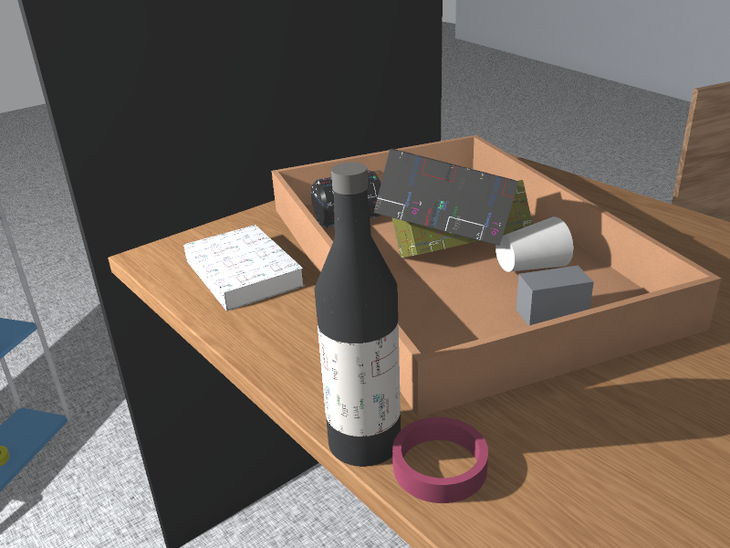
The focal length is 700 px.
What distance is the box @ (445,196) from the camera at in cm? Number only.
95.7
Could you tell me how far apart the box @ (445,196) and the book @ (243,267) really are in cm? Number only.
30.6
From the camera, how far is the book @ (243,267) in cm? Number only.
100.9
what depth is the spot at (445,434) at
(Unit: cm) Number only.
72.3
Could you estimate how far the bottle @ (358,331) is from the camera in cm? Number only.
61.9
